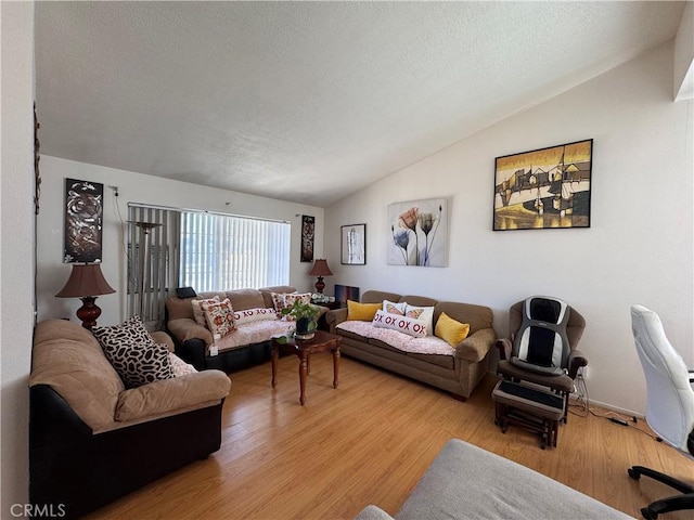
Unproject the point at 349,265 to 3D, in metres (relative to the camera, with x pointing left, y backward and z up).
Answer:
(-0.05, -4.82, -0.11)

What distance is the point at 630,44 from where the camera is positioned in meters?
2.22

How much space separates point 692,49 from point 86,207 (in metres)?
5.15

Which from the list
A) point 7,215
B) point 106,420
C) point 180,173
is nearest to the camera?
point 7,215

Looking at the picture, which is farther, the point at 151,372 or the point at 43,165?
the point at 43,165

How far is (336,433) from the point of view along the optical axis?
207cm

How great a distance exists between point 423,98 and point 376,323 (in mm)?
2539

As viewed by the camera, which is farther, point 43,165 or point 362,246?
point 362,246

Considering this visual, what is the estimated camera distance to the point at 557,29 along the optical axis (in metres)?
1.92

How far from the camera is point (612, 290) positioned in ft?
8.15

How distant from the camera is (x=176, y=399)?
5.18ft

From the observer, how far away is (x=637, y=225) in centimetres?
237

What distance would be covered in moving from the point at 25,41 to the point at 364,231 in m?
3.83

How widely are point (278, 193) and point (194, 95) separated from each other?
2.22 m

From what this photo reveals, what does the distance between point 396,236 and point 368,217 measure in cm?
70

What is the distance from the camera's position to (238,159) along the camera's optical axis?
310 cm

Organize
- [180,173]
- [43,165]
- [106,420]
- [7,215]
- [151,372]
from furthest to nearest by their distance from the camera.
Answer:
[180,173] → [43,165] → [151,372] → [106,420] → [7,215]

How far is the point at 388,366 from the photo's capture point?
10.3ft

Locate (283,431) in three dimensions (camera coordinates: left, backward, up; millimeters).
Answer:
(492, -2078, -1334)

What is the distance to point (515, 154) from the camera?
9.82 ft

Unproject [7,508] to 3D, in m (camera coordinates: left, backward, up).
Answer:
(1.40, -1.10, -1.02)

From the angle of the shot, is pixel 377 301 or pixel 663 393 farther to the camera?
pixel 377 301

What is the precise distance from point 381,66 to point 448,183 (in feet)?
6.34
